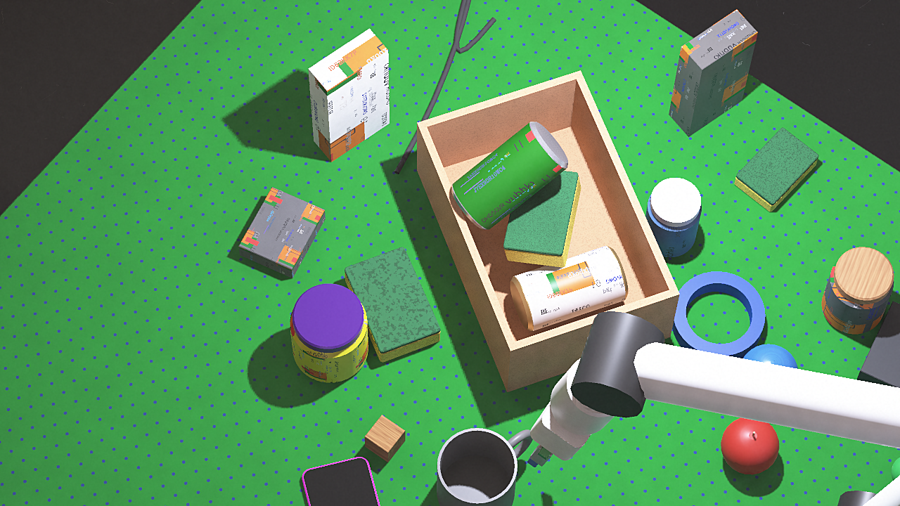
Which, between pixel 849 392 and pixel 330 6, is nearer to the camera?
pixel 849 392

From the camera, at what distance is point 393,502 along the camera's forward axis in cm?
293.8

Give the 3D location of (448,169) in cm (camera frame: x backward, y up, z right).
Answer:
(-311.2, 9.9, -0.2)

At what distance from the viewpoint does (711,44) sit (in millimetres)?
3000

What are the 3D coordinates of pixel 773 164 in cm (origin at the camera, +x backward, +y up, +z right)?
(-309.5, 10.4, 37.9)

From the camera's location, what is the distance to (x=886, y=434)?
2.481 meters

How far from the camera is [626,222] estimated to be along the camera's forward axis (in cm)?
301.5

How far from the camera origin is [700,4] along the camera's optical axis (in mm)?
4241

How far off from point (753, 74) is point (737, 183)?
1.116m

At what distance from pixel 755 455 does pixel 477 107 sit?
0.505 m

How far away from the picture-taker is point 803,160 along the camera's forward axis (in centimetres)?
309.7

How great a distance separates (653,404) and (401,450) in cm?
29.0

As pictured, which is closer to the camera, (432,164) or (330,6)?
(432,164)

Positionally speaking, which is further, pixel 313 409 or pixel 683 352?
pixel 313 409

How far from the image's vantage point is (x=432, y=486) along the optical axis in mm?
2946

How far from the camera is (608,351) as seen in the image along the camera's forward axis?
2.563m

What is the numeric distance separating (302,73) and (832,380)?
0.916 meters
